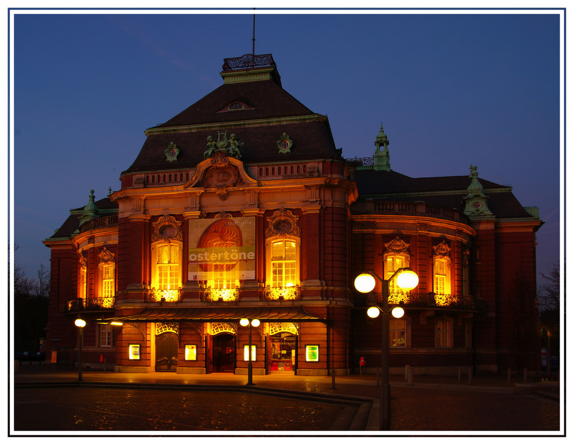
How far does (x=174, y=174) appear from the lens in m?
37.9

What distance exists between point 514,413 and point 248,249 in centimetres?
1917

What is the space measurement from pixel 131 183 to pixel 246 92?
918 cm

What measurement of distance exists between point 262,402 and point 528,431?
10243 millimetres

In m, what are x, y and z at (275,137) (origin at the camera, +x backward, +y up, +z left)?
(-38.22, 4.75, 0.66)

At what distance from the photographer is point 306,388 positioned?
2748cm

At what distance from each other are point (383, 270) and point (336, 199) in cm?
621

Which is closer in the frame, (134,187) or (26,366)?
(134,187)

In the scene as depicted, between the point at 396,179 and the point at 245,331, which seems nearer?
the point at 245,331

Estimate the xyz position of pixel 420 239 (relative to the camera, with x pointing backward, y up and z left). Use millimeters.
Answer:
(-40250, -1035, -7888)

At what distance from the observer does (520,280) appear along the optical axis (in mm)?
43469

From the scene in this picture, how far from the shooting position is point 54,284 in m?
53.2

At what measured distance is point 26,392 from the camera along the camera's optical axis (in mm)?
27781

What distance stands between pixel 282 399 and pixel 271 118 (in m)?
18.7

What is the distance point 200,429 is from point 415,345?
80.1 ft

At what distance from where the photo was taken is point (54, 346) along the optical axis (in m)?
51.6

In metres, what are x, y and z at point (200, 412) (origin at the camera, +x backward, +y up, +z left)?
(-20.14, -5.63, 2.57)

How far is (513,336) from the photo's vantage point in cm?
4309

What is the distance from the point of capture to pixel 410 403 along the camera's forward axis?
22.5 metres

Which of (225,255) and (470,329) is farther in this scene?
(470,329)

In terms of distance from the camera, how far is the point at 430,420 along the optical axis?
18.2m
